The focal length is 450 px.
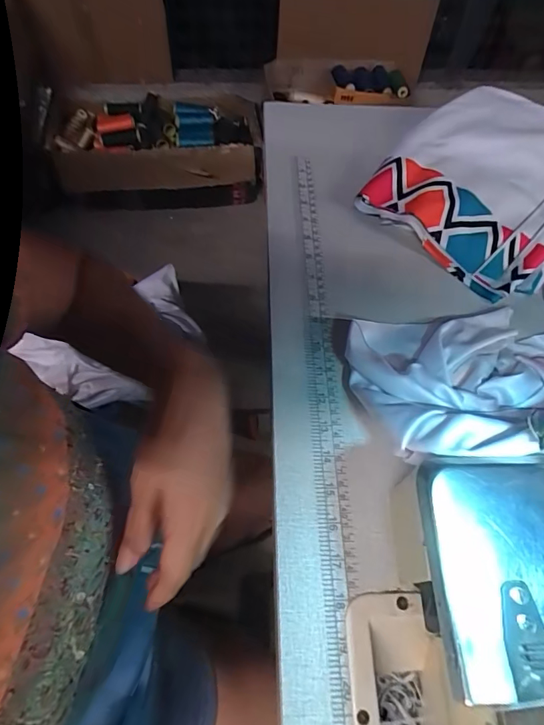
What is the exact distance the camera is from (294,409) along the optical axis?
0.378 meters

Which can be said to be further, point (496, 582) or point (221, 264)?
point (221, 264)

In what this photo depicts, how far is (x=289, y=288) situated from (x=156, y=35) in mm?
1278

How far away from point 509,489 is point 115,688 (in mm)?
380

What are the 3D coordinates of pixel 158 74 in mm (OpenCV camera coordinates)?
(-355, -899, 1388)

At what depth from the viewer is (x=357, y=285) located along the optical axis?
17.38 inches

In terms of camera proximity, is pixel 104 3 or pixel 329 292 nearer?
pixel 329 292

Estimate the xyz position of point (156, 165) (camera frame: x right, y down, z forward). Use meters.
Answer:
(-0.341, -0.581, 1.315)

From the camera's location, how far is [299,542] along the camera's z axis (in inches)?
12.83

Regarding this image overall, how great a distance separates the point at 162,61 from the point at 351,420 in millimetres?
1445

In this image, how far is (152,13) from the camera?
1236 millimetres

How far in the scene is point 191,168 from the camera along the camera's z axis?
1328 mm

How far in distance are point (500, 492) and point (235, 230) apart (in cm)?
141.2

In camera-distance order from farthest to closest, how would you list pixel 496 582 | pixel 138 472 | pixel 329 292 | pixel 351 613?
pixel 329 292 > pixel 351 613 > pixel 138 472 > pixel 496 582

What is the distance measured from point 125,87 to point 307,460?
149.2 cm

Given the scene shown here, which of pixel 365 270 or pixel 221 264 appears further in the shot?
pixel 221 264

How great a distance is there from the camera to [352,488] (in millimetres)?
346

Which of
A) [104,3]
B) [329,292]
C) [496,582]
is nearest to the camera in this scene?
[496,582]

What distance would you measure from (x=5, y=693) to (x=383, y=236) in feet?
1.527

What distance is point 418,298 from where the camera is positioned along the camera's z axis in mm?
433

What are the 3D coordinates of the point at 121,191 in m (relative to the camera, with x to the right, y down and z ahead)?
(-0.469, -0.532, 1.386)

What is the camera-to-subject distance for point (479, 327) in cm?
40.9

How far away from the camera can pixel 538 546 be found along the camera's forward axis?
235 millimetres
